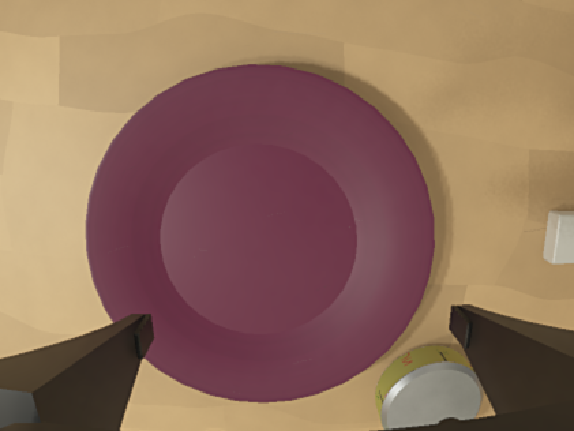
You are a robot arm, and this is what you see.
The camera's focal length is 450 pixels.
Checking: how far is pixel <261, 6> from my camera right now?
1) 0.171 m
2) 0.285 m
2)
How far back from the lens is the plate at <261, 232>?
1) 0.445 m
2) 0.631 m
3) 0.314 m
3)
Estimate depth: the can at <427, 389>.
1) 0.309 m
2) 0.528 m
1)
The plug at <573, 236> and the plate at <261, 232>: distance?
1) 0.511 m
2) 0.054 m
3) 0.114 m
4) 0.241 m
4)
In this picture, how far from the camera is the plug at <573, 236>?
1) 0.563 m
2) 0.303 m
2)
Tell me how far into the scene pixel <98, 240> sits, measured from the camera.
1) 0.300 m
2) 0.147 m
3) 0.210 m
1)
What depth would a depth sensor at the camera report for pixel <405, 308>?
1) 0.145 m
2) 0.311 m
2)
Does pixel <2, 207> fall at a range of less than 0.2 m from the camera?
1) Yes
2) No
2)
